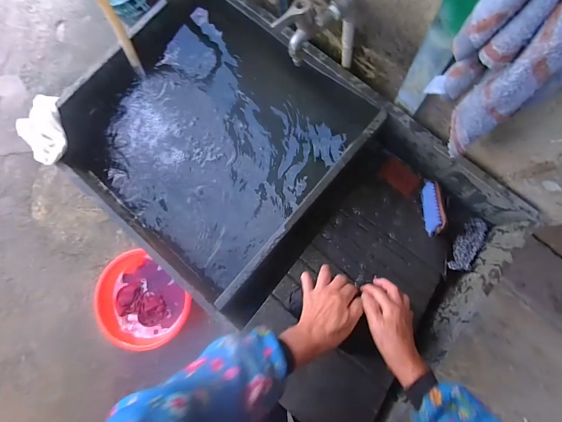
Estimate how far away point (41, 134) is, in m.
0.596
